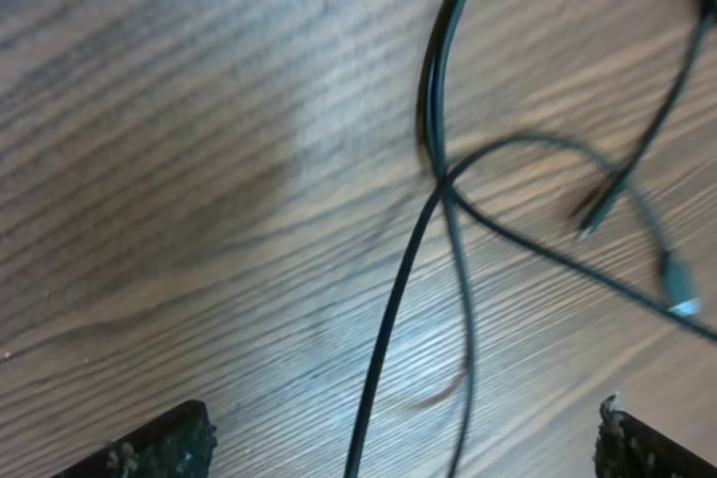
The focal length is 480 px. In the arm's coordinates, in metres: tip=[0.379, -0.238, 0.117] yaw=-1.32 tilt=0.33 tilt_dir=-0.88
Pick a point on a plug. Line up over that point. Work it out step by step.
Plug: pixel (682, 300)
Going straight down, the gripper lands at: (324, 256)
Gap right in the image: about 0.210 m
Gap up in the image: about -0.046 m
Image right, in the arm's axes = (cos(yaw), sin(yaw)) = (cos(-1.32), sin(-1.32)) = (0.248, -0.969)
Image up, in the arm's axes = (-sin(yaw), cos(yaw)) = (0.969, 0.248)
Move = gap right * image right + gap up * image up = 0.210 * (0.248, -0.969) + (-0.046) * (0.969, 0.248) = (0.008, -0.215) m
Goal = tip + move = (0.379, -0.238) + (0.008, -0.215) = (0.387, -0.453) m
Length of the move = sqrt(0.008^2 + (-0.215)^2) = 0.215 m
Already lined up (within 0.02 m)? 0.215 >= 0.02, so no
